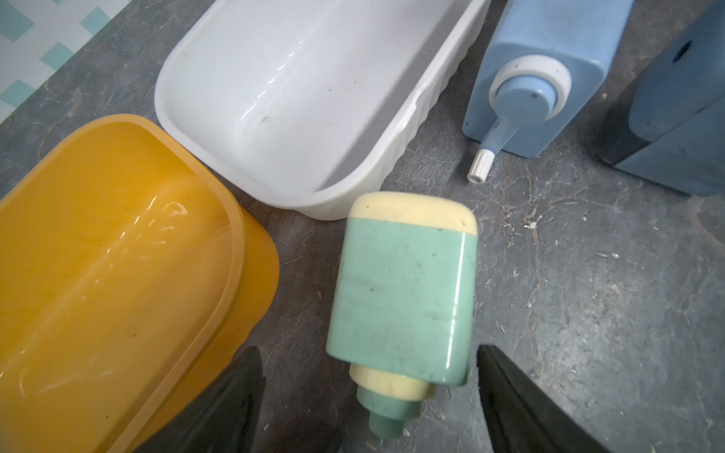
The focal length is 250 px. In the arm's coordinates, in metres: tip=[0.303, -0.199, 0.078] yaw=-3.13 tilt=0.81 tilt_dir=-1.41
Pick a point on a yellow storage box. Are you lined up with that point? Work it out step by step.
Yellow storage box: at (240, 250)
Going straight down, the gripper lands at: (365, 362)
Offset right in the image ≈ -0.061 m
Offset up in the image ≈ 0.044 m
Image right, in the arm's axes = (cos(yaw), sin(yaw)) = (cos(-3.13), sin(-3.13)) = (-1.000, -0.012)
Image up, in the arm's axes = (-sin(yaw), cos(yaw)) = (0.012, -1.000)
Move = offset right · image right + offset up · image up = -0.061 · (-1.000, -0.012) + 0.044 · (0.012, -1.000) = (0.062, -0.043) m
Goal = tip + move = (0.303, -0.199) + (0.062, -0.043) = (0.365, -0.242) m
Length of the move = √(0.062² + (-0.043)²) = 0.075 m
Lined up (within 0.02 m)? 0.075 ≥ 0.02, so no
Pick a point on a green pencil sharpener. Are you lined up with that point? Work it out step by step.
Green pencil sharpener: at (403, 290)
Going straight down, the gripper lands at: (365, 362)
Offset right in the image ≈ 0.015 m
Offset up in the image ≈ 0.024 m
Image right, in the arm's axes = (cos(yaw), sin(yaw)) = (cos(-3.13), sin(-3.13)) = (-1.000, -0.012)
Image up, in the arm's axes = (-sin(yaw), cos(yaw)) = (0.012, -1.000)
Move = offset right · image right + offset up · image up = 0.015 · (-1.000, -0.012) + 0.024 · (0.012, -1.000) = (-0.015, -0.024) m
Goal = tip + move = (0.303, -0.199) + (-0.015, -0.024) = (0.288, -0.223) m
Length of the move = √((-0.015)² + (-0.024)²) = 0.028 m
Lined up (within 0.02 m)? 0.028 ≥ 0.02, so no
